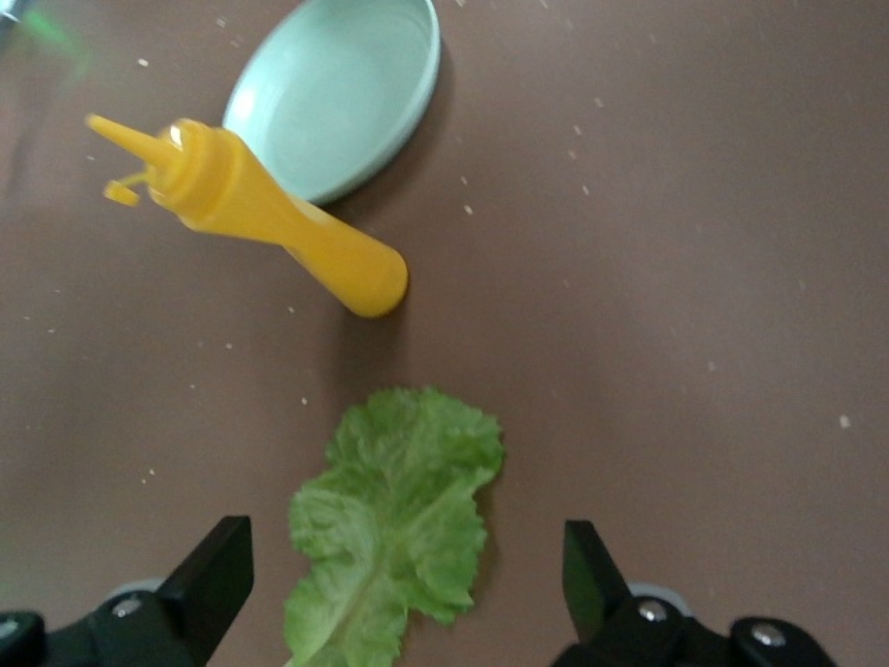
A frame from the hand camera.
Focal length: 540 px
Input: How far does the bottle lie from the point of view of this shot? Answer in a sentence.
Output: The depth of the bottle is 21.3 centimetres.
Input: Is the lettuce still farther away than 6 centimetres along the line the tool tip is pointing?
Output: yes
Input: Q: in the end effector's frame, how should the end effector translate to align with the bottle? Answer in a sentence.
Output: Getting the TCP in line with the bottle takes 8.7 centimetres to the left and 11.8 centimetres up.
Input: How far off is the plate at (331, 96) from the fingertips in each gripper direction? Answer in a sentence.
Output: In the end effector's own frame, reaching the plate takes a move of 7.7 centimetres to the left, 21.5 centimetres up and 28.0 centimetres forward.
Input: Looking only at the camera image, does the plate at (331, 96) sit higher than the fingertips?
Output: Yes.
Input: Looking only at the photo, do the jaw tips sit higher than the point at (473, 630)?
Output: Yes.
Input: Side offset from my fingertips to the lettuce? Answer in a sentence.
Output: The TCP must translate sideways to align with the lettuce, by 2.0 centimetres to the left.
